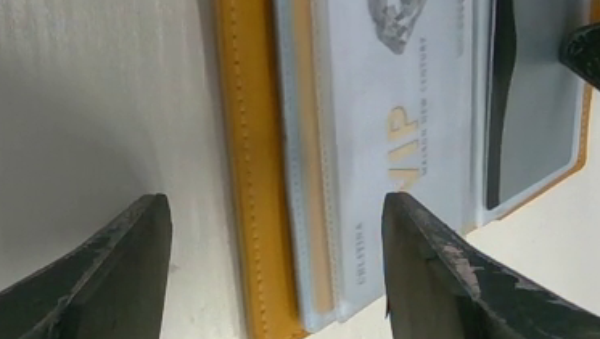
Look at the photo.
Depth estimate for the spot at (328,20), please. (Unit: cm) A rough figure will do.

Close to 16cm.

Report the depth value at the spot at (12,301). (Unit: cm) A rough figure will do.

Looks like 9cm.

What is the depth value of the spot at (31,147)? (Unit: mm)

Somewhere near 129mm.

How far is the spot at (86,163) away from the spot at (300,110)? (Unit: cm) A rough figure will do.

Straight line: 5cm.

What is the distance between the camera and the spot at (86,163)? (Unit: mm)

About 137mm from the camera.

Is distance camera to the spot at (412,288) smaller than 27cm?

Yes

